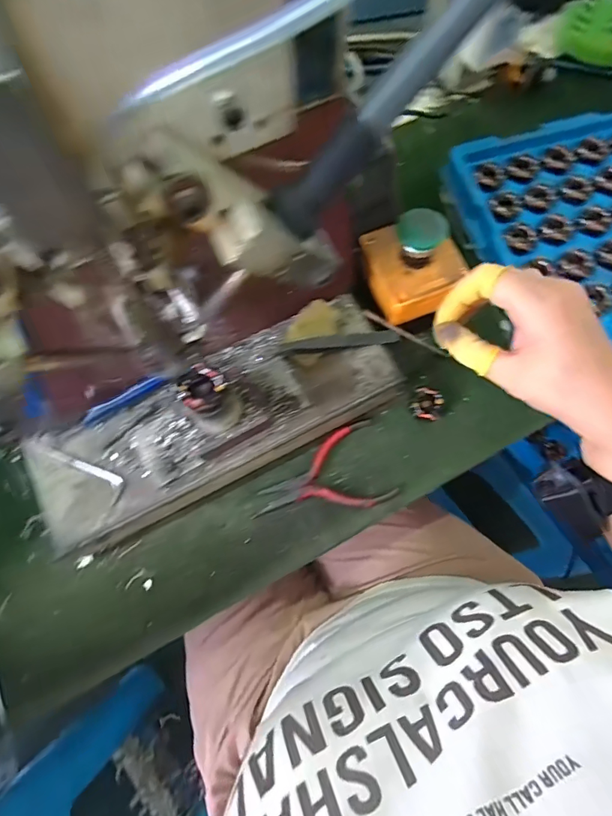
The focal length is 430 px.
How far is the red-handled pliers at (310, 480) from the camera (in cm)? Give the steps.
Edges: (255, 517), (369, 421)
Real span parallel to the image plane ≈ 12.8 cm
Span in the image = sqrt((369 - 255)^2 + (517 - 421)^2) = 149 px
Distance from the camera = focal length * real span / span in the image = 430 * 12.8 / 149 = 36.9 cm
